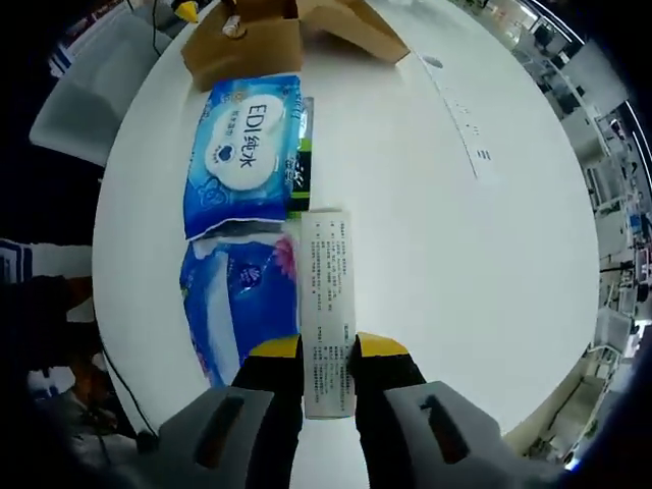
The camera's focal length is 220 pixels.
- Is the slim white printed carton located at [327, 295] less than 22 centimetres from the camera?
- Yes.
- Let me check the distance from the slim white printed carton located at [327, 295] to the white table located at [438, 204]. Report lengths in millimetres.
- 169 millimetres.
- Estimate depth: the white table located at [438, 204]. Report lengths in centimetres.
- 20.6 centimetres.
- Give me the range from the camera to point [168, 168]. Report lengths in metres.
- 0.202 metres.
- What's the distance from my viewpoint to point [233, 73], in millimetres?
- 211 millimetres.
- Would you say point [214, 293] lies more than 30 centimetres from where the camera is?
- No.
